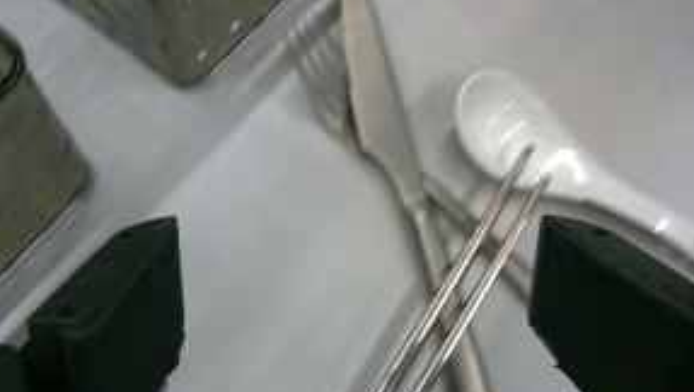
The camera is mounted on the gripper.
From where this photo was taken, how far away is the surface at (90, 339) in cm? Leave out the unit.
6.3
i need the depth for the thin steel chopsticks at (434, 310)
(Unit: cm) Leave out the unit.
20.2
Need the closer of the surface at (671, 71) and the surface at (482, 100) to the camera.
surface at (482, 100)
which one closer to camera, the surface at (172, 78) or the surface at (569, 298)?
surface at (569, 298)
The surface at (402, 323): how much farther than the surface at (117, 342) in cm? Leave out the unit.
13.0
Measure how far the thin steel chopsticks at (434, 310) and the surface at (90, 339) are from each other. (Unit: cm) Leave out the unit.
15.6
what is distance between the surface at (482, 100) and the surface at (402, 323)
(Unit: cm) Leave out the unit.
9.5
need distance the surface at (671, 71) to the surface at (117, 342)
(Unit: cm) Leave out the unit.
28.2
